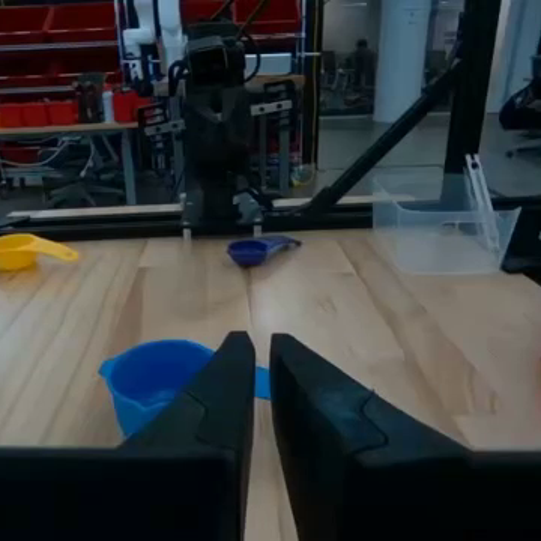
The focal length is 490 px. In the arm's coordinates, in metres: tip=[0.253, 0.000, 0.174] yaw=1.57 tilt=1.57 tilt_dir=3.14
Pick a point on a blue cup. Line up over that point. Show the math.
Blue cup: pixel (155, 380)
Going straight down, the gripper lands: below the picture
Offset right in the picture ≈ -0.071 m
Offset up in the picture ≈ 0.235 m
Picture right, in the arm's axes = (cos(yaw), sin(yaw)) = (cos(1.57), sin(1.57)) = (0.001, 1.000)
Picture up, in the arm's axes = (-sin(yaw), cos(yaw)) = (-1.000, 0.001)
Move = offset right × picture right + offset up × picture up = -0.071 × (0.001, 1.000) + 0.235 × (-1.000, 0.001) = (-0.235, -0.071) m
New position = tip + move = (0.253, 0.000) + (-0.235, -0.071) = (0.018, -0.071) m
Distance to move = √((-0.235)² + (-0.071)²) = 0.245 m
Lined up already (within 0.02 m)? 0.245 ≥ 0.02, so no
